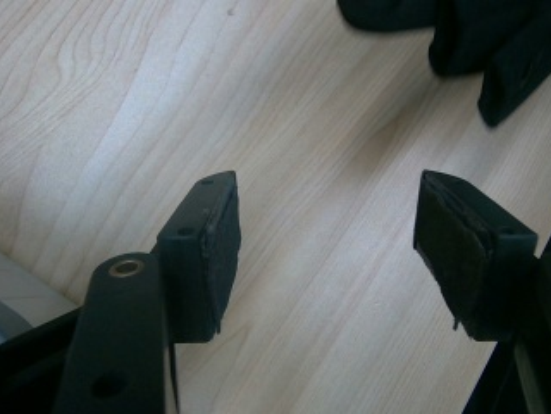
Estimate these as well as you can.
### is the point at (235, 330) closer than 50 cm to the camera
yes

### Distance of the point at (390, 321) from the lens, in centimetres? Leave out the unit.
19.8

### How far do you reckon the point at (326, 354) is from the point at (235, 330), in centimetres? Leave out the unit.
4.9

